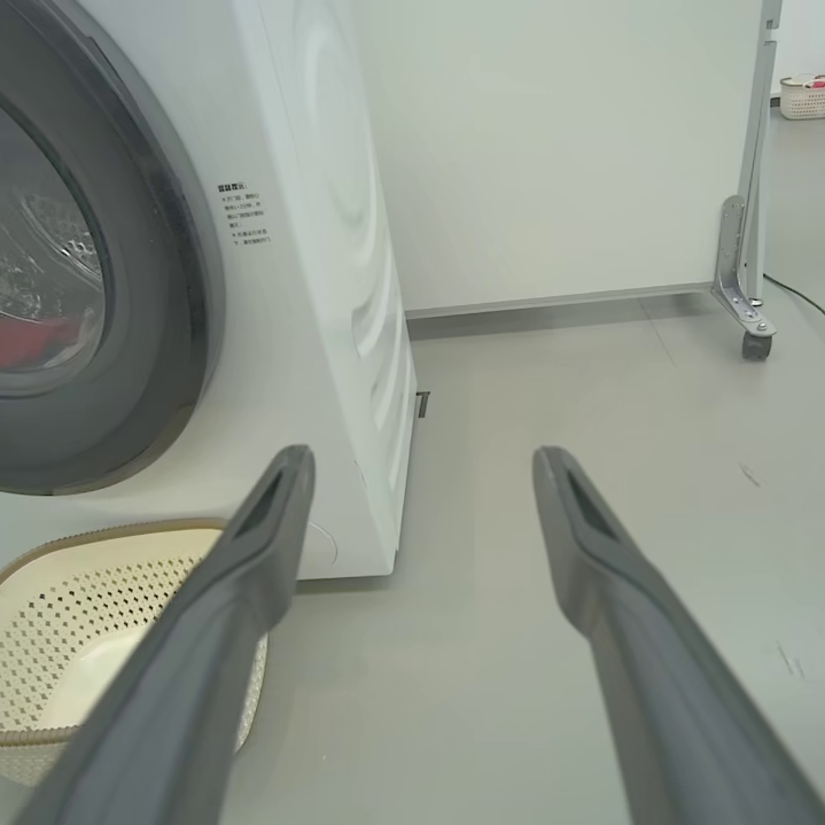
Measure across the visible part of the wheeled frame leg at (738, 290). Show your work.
Real size ≈ 26.2 cm
Edge pixels: (721, 215), (755, 359)
Size in pixels = √((755 - 721)² + (359 - 215)²) = 148 px
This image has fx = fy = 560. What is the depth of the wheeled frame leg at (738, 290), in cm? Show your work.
Distance = focal length · real size / size in pixels = 560 · 26.2 / 148 = 99.1 cm
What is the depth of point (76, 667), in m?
0.635
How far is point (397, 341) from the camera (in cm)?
82.7
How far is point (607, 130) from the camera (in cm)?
89.2
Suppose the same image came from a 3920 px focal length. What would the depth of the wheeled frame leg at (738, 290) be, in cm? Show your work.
Distance = focal length · real size / size in pixels = 3920 · 26.2 / 148 = 693.9 cm
